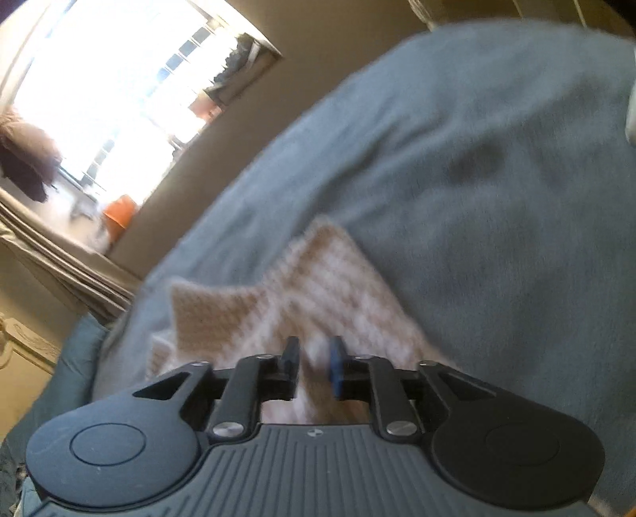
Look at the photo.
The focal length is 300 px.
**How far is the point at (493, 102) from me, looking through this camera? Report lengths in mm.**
223

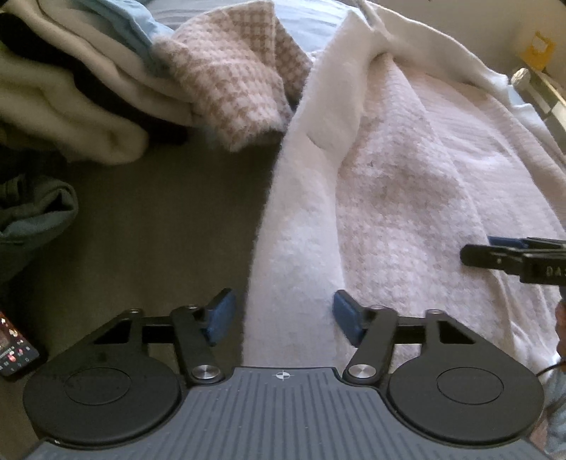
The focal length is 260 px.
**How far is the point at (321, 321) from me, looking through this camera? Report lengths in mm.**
159

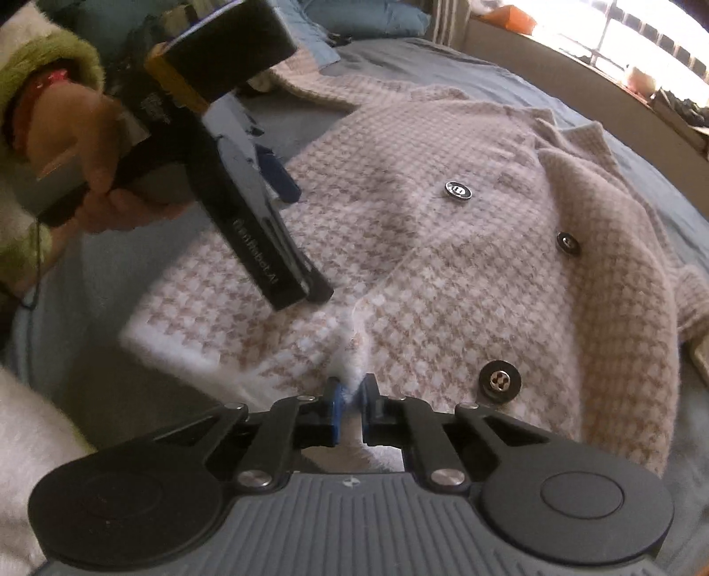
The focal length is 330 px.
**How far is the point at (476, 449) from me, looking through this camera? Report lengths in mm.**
73

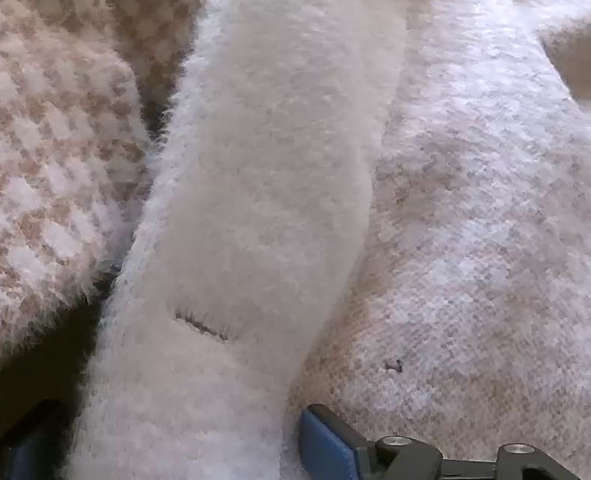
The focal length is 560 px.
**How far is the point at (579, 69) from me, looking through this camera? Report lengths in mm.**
286

